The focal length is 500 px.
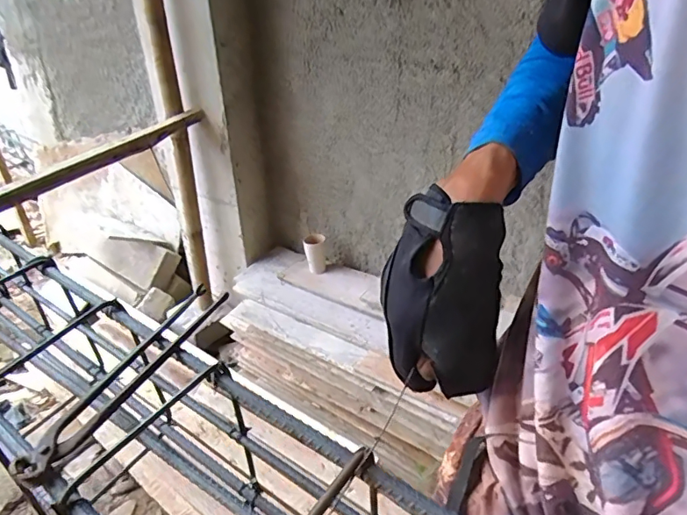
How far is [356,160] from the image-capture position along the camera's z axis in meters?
1.564

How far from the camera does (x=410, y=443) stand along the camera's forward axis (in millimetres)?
1398

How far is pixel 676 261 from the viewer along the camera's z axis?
0.235 m

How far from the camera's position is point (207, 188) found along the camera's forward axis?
1701 mm

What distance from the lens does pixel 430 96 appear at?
4.397 ft

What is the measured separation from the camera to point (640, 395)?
0.259 meters

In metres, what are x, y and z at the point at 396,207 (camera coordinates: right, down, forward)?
(0.166, -0.161, 1.606)

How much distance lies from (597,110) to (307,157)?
1430mm

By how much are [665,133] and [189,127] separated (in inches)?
61.55

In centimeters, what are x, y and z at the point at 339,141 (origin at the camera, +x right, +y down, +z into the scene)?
(-1.7, -36.8, 157.8)

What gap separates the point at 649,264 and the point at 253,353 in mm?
1603

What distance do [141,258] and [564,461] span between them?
2186 millimetres

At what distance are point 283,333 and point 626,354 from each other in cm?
133.8

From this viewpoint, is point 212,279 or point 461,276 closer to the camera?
point 461,276

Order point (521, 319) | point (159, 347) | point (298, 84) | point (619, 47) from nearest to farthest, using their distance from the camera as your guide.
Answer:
point (619, 47) → point (521, 319) → point (159, 347) → point (298, 84)

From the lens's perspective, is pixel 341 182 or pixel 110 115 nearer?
pixel 341 182

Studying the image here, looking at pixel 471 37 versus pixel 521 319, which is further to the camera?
pixel 471 37

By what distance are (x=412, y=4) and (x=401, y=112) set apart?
0.276 metres

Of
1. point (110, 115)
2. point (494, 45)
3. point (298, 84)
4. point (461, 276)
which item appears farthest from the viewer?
point (110, 115)

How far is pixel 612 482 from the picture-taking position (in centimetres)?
27.4

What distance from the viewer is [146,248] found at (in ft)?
7.018

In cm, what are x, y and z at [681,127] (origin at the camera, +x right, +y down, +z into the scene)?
(14.2, -5.5, 21.8)

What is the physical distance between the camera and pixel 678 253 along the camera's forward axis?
0.233 metres
